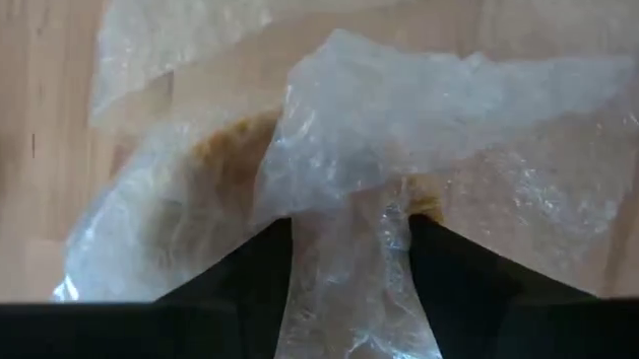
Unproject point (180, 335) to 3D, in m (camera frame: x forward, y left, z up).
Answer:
(0.035, 0.015, -0.017)

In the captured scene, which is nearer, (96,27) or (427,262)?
(427,262)

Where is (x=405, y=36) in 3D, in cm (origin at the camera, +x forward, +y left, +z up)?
(17.4, -4.6, 7.6)

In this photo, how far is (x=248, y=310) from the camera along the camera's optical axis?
61 mm

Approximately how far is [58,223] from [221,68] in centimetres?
13.6

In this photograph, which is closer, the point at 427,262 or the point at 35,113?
the point at 427,262

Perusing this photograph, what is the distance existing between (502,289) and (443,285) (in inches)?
0.62

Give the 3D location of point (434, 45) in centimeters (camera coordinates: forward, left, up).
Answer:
(17.4, -6.1, 7.1)

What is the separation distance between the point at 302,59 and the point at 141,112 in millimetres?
96

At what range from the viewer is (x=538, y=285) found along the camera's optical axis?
64 mm

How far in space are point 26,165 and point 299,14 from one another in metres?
0.182

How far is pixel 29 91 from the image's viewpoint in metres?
0.188

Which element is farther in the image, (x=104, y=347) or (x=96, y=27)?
(x=96, y=27)

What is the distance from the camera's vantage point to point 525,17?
17.0 centimetres

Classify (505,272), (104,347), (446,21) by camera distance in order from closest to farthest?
(104,347) → (505,272) → (446,21)

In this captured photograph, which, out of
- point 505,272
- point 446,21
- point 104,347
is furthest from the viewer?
point 446,21

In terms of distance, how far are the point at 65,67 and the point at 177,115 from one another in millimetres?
71

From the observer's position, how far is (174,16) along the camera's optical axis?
0.180 metres

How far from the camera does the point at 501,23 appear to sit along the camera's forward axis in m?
0.171

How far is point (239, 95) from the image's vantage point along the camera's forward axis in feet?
0.592

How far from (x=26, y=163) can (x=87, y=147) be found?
39 millimetres

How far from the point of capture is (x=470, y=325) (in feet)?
0.222

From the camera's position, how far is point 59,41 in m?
0.184
